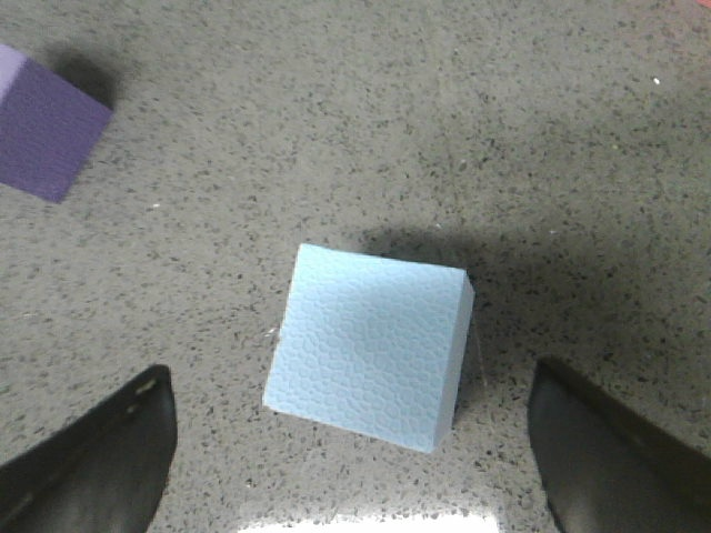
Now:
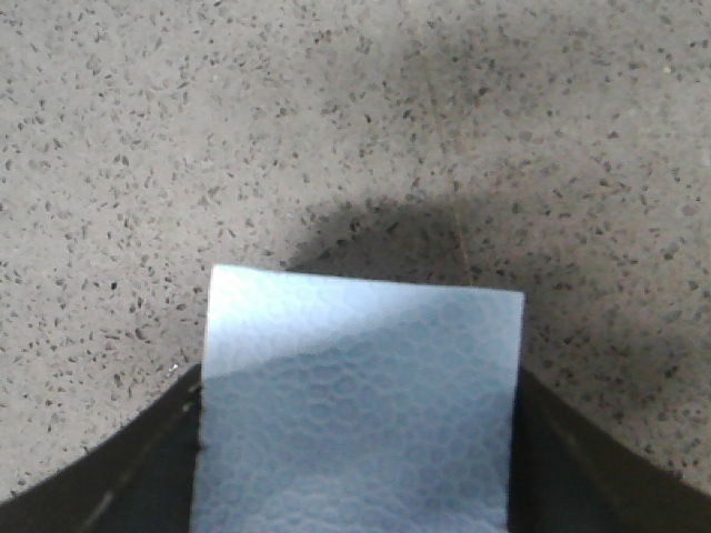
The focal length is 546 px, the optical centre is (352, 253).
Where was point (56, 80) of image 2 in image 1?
[218, 149]
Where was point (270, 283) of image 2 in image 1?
[323, 257]
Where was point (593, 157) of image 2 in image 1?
[559, 205]
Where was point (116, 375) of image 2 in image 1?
[235, 333]
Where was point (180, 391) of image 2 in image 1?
on the gripper
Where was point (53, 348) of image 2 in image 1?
[200, 313]
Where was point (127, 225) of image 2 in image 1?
[251, 239]
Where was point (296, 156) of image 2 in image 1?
[359, 198]
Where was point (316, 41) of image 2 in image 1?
[378, 127]
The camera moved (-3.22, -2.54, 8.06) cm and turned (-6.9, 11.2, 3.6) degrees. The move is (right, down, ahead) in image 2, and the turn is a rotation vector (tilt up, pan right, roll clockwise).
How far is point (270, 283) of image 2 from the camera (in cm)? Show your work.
Match in image 1: (323, 257)
Lens distortion: small
Without the rotation = (323, 257) rotated by (6.9, -11.2, -3.6) degrees = (211, 195)
Shift in y = 195 - 283 = -88 px
Pixels from centre = 195 - 253 = -58 px
Depth = (focal length * move down - pixels from centre * move ahead) / shift = (546 * (-2.54) - (-58) * 8.06) / (-88) = (-1386.84 - (-467.48)) / (-88) = -919.36 / (-88) = 10.4 cm
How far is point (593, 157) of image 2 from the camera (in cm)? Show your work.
Match in image 1: (559, 205)
Lens distortion: small
Without the rotation = (559, 205) rotated by (6.9, -11.2, -3.6) degrees = (441, 133)
Shift in x = 441 - 593 = -152 px
Pixels from centre = 441 - 352 = 89 px
Depth = (focal length * move right - pixels from centre * move ahead) / shift = (546 * (-3.22) - 89 * 8.06) / (-152) = (-1758.12 - 717.34) / (-152) = -2475.46 / (-152) = 16.3 cm
